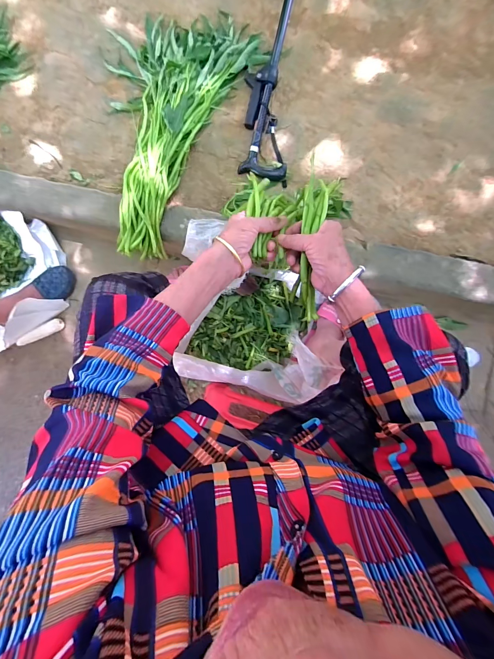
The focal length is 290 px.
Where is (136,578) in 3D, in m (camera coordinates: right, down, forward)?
(-0.069, 0.155, 0.182)

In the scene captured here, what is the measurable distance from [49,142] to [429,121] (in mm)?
957

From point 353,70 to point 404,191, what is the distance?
336 millimetres

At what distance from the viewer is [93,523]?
0.186 m

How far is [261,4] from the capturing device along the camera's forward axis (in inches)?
29.66

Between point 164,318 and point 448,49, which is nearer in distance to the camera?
point 164,318

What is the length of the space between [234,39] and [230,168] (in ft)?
1.051

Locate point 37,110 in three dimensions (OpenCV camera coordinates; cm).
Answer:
(-53.8, -56.2, 74.9)

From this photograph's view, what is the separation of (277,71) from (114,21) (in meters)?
0.462

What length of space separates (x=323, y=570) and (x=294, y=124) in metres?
0.848

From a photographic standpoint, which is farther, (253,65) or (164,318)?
(253,65)

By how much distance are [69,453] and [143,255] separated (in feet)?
1.840

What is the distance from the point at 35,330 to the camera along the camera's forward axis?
0.803 m

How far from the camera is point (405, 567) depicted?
212 mm

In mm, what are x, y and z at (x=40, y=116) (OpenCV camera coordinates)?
(-531, -548, 749)

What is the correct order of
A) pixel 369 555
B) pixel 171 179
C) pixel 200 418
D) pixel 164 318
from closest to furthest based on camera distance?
1. pixel 369 555
2. pixel 164 318
3. pixel 200 418
4. pixel 171 179

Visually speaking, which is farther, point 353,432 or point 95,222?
point 95,222

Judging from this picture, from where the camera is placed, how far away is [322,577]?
18.5 centimetres

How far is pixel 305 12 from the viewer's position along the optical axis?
0.743 metres

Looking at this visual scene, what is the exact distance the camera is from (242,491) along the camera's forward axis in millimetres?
246

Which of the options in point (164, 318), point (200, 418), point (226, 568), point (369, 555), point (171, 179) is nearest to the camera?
point (226, 568)

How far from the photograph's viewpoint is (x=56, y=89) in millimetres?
752

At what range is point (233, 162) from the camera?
2.438 feet
